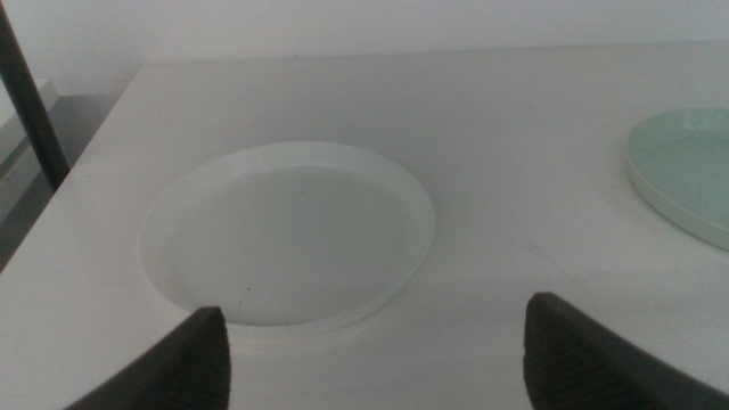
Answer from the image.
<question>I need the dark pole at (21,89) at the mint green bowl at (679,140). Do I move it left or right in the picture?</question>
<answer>Right</answer>
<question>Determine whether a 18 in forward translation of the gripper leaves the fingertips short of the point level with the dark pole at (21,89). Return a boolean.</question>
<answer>False</answer>
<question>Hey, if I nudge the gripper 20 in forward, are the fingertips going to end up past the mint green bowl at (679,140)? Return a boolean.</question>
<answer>True</answer>
